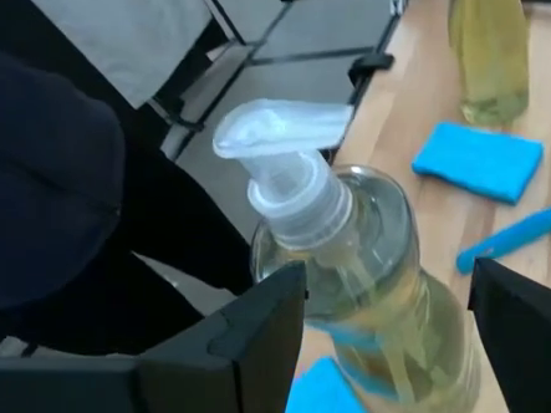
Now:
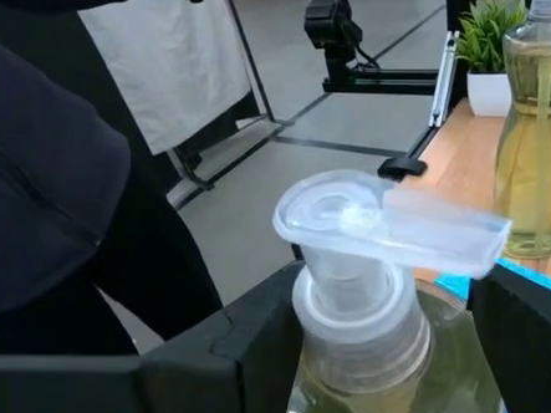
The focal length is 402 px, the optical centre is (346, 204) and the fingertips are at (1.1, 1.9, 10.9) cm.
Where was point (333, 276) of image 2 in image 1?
[270, 175]
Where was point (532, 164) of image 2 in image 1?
[480, 35]
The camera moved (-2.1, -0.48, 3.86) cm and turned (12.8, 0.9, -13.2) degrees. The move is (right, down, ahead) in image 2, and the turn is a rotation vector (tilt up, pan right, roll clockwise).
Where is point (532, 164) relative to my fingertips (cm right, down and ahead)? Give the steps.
Match in image 1: (480, 35)
Lens distortion: small
Without the rotation = (480, 35) rotated by (-12.8, -0.9, 13.2) degrees = (489, 164)
Shift in x = 489 - 532 = -43 px
Pixels from centre = 489 - 346 = 143 px
Depth = (focal length * move right - pixels from centre * move ahead) / shift = (402 * (-2.1) - 143 * 3.86) / (-43) = (-844.2 - 551.98) / (-43) = -1396.18 / (-43) = 32.5 cm
Right of the camera ~ 15.3 cm
Down from the camera ~ -3.3 cm
Offset = (right, down, depth) - fingertips = (15.3, -3.3, 32.5) - (1.1, 1.9, 10.9) = (14.2, -5.2, 21.6) cm
Would closing now pinch that exact spot? no
